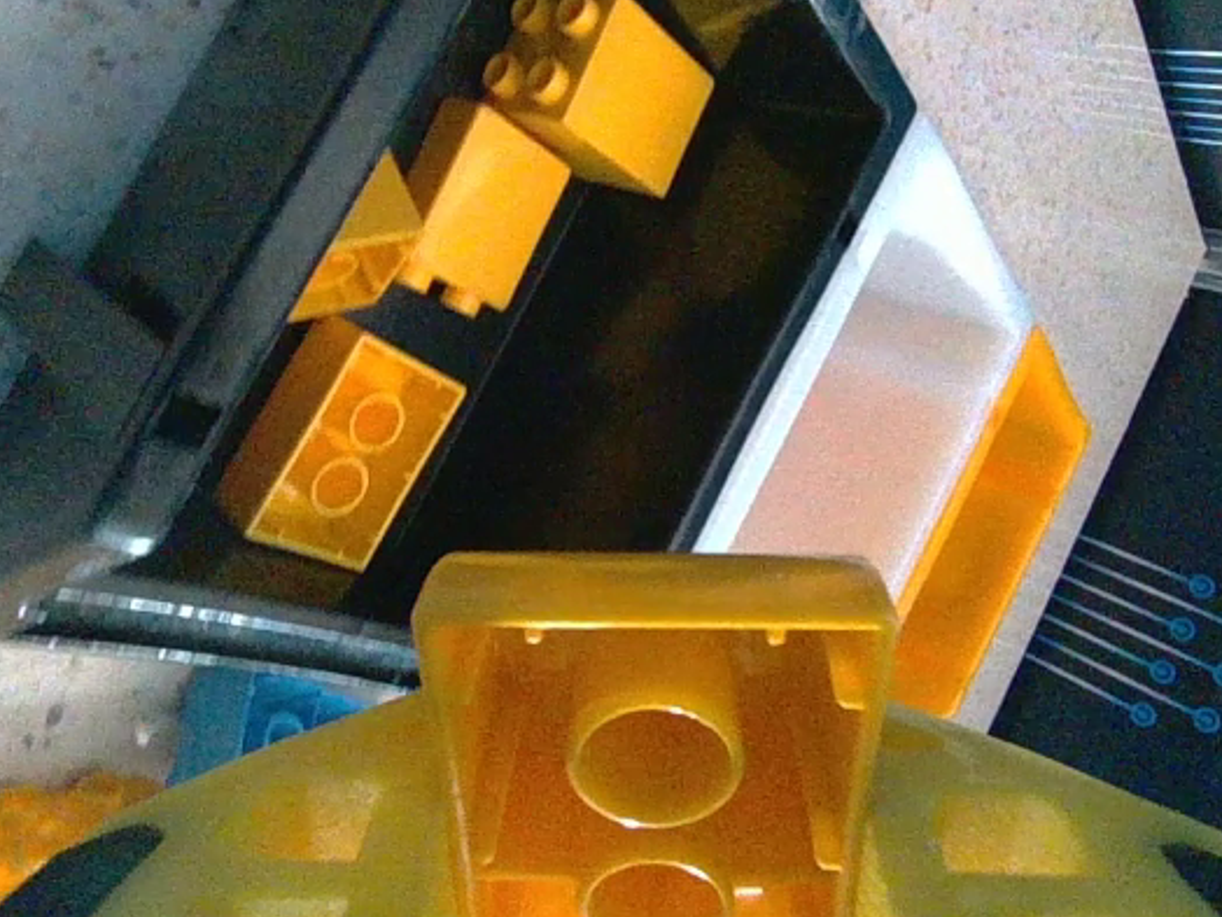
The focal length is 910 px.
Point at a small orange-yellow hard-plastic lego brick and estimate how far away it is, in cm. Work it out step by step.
Position in the image: (320, 477)
Edge pixels: (265, 408), (406, 490)
Span in pixels = sqrt((406 - 265)^2 + (490 - 408)^2) = 163 px
Real span ≈ 3.6 cm
Distance = focal length * real span / span in pixels = 910 * 3.6 / 163 = 20.1 cm
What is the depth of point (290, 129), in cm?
12.6
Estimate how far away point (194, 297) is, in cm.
12.5
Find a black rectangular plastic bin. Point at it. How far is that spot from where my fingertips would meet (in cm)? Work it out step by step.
Where the fingertips would meet: pixel (655, 738), depth ≈ 9.3 cm
Black rectangular plastic bin: pixel (621, 381), depth ≈ 22.3 cm
Ahead = object depth - fingertip depth = 22.3 - 9.3 = 13.0 cm
Right of the fingertips ≈ -0.7 cm
Down from the fingertips ≈ -4.0 cm
Distance = sqrt(ahead^2 + right^2 + down^2) = sqrt(13.0^2 + (-0.7)^2 + (-4.0)^2) = 13.6 cm
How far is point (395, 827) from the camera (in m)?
0.064
